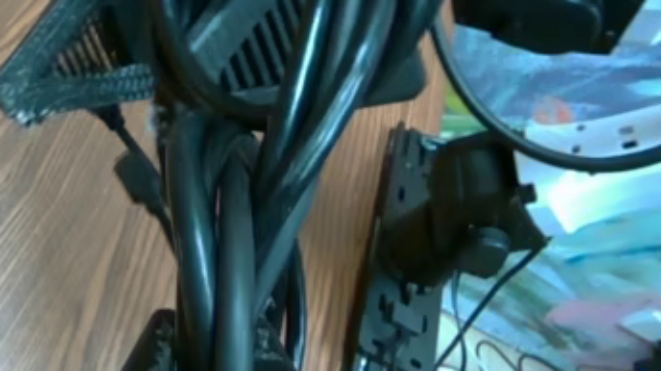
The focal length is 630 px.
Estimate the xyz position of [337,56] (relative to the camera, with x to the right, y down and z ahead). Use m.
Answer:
(0.001, -0.020, 0.095)

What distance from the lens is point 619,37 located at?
0.29m

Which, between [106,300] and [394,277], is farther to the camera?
[394,277]

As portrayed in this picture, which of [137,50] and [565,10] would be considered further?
[565,10]

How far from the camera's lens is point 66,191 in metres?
0.45

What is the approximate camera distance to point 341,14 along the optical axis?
96mm

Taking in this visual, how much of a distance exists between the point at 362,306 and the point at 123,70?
1.112 ft

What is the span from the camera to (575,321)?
1.67m

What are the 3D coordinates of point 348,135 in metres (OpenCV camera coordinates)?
(0.016, -0.050, 0.630)

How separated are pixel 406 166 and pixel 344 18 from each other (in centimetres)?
52.9

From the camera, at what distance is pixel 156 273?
461mm

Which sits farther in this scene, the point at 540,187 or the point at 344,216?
the point at 344,216

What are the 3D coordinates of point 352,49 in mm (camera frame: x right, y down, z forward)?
(3, -21, 96)

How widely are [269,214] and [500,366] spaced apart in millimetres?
1790

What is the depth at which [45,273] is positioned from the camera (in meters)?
0.42

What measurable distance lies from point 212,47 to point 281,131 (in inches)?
2.15

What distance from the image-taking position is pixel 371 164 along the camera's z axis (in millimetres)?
629

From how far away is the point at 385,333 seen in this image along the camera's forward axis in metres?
0.51

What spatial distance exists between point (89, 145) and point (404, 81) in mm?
368

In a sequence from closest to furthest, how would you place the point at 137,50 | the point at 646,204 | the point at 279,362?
the point at 279,362 → the point at 137,50 → the point at 646,204

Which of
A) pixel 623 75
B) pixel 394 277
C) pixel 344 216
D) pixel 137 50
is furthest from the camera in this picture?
pixel 623 75

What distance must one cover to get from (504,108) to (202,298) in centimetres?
115.3

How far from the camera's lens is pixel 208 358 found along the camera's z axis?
8.1 centimetres
